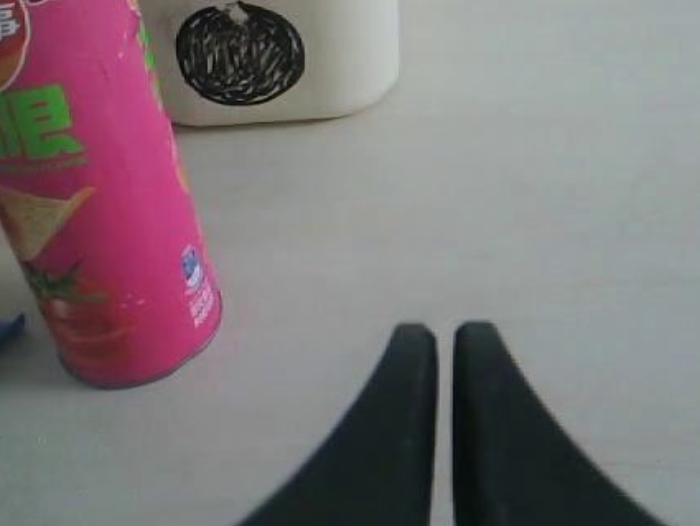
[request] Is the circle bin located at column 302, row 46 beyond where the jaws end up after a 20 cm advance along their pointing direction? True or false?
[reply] True.
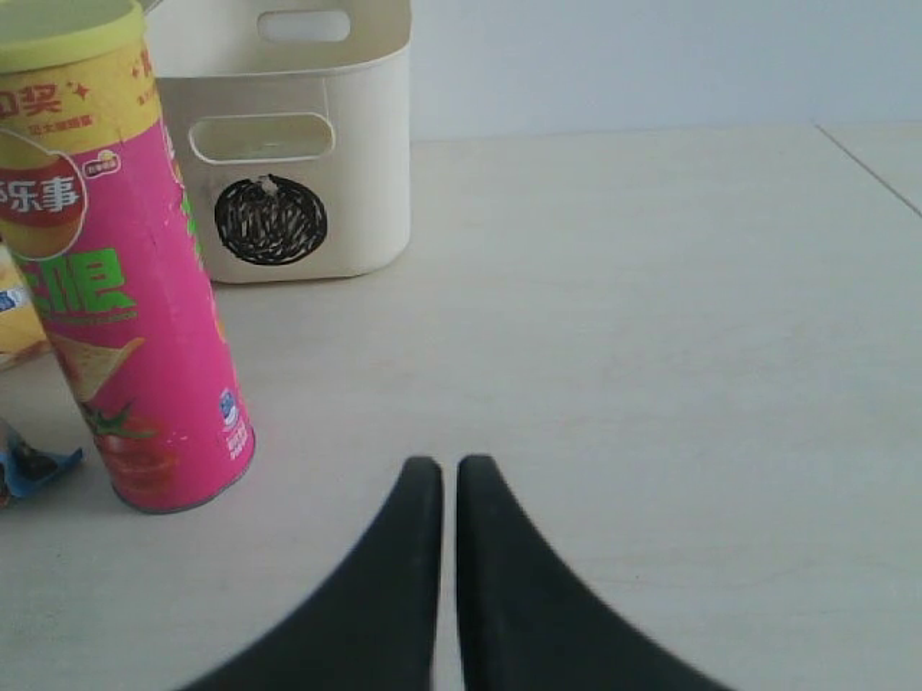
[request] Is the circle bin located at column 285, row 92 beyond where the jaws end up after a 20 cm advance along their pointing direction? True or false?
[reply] True.
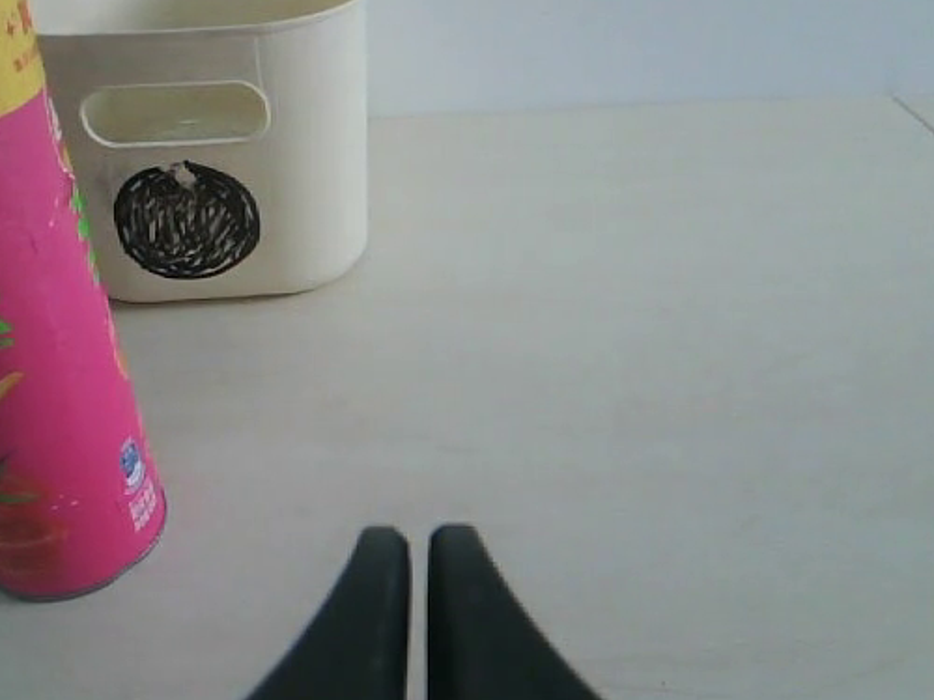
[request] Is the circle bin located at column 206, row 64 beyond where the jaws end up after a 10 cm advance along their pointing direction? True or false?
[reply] True.
